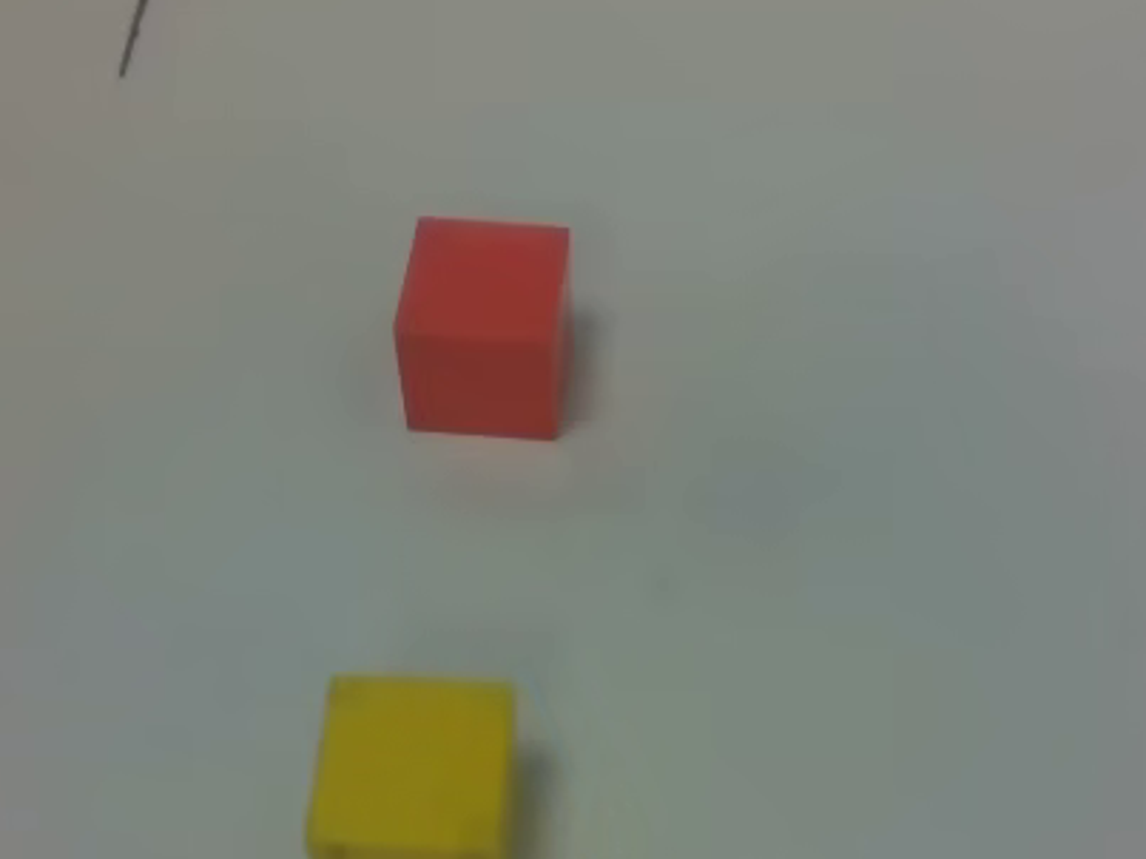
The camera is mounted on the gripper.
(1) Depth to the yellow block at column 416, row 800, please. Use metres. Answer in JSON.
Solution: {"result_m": 0.362}
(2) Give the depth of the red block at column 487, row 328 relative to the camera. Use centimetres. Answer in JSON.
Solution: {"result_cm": 43.7}
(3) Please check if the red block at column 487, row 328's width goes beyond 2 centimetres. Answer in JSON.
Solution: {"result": true}
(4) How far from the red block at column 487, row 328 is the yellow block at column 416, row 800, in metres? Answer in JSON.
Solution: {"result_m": 0.135}
